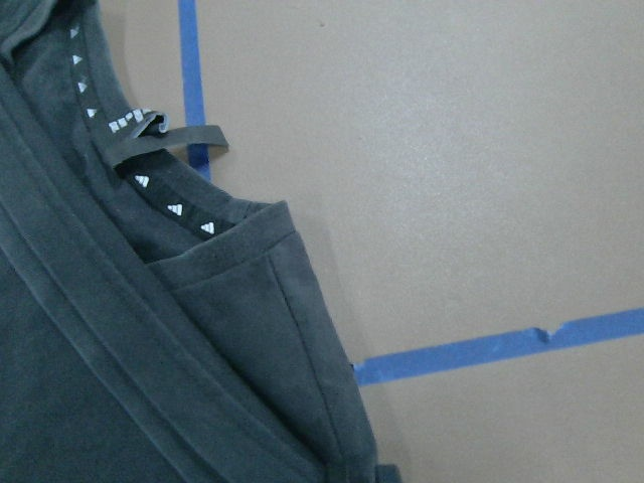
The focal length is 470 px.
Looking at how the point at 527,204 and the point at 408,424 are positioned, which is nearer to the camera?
the point at 408,424

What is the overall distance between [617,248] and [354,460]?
0.139 metres

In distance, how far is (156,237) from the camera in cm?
20.2

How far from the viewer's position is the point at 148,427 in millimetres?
171

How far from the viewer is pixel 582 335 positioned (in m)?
0.182

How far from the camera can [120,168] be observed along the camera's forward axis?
213 mm

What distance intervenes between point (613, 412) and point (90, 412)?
0.195 metres

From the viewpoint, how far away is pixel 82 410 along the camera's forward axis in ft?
0.577

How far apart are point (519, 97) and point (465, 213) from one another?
0.073 meters

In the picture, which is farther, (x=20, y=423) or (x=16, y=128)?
(x=16, y=128)

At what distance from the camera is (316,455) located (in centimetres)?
16.4

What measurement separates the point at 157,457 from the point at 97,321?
0.189ft

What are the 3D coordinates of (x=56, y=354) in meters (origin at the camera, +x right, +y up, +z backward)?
(-0.105, -0.045, -0.183)

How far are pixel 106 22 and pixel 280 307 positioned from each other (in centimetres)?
20.3

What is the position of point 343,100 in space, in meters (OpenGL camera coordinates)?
(0.010, 0.070, -0.234)

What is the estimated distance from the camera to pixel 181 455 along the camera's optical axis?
0.545 feet

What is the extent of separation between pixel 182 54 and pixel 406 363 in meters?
0.198

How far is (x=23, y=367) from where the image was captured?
0.597ft

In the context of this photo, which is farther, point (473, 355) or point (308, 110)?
point (308, 110)

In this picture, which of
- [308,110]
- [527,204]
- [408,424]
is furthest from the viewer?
[308,110]

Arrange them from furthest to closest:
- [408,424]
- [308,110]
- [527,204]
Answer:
[308,110], [527,204], [408,424]

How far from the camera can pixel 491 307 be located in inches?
7.39

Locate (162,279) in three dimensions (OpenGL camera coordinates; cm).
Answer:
(-6.6, -1.6, -19.2)
